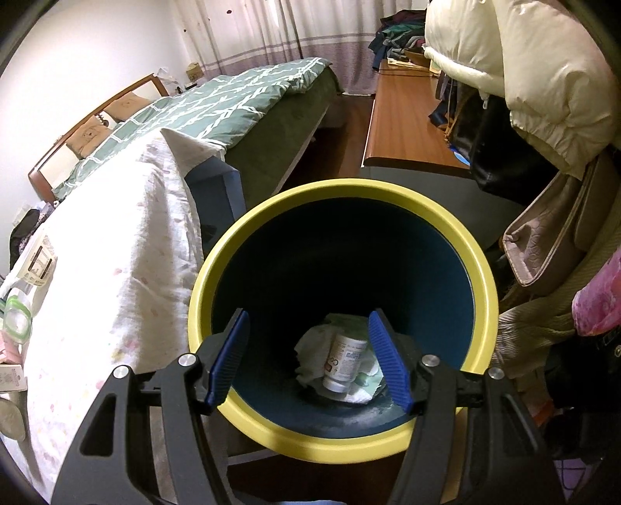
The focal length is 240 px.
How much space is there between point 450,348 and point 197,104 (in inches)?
68.79

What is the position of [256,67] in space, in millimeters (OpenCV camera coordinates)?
(-615, -2256, 2171)

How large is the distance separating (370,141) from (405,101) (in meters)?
0.357

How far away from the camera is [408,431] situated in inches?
3.74

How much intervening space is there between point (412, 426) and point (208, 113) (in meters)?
1.224

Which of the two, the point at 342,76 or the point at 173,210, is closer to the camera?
the point at 173,210

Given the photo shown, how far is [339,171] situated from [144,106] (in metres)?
2.203

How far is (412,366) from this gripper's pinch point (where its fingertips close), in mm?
68

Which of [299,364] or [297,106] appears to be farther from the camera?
[297,106]

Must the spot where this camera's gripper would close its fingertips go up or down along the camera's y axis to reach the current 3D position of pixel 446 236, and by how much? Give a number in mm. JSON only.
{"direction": "up", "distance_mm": 52}

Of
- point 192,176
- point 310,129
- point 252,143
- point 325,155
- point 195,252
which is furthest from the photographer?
point 325,155

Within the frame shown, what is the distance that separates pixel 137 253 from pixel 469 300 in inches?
10.53

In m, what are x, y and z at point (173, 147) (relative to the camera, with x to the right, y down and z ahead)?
(-0.220, -0.176, 0.317)

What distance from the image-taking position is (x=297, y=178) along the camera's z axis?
1467mm

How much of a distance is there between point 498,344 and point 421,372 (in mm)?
320

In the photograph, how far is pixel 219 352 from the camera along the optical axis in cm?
7.9

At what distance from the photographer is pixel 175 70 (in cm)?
212.5

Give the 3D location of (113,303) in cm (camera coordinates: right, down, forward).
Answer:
(-13.8, 3.5, 12.5)

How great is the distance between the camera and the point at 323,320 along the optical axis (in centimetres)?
34.3

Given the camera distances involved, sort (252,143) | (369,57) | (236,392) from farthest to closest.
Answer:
(369,57) → (252,143) → (236,392)

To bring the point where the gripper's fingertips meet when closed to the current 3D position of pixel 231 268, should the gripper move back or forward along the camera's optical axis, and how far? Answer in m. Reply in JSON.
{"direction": "forward", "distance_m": 0.080}

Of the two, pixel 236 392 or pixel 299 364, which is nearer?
pixel 236 392

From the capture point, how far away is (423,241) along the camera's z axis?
0.673 ft

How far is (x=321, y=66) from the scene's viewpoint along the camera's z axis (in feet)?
4.524

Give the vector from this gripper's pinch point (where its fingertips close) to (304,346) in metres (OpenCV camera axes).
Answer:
(-0.006, 0.092, 0.188)

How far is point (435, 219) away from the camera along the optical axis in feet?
0.603

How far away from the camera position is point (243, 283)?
0.224 metres
